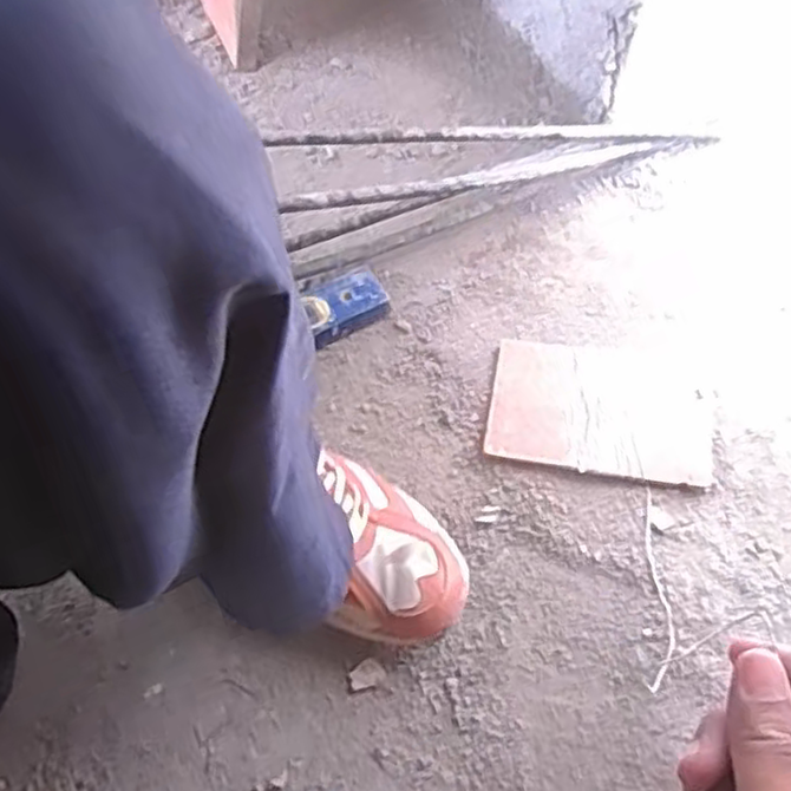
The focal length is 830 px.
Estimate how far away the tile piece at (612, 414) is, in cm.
68.8
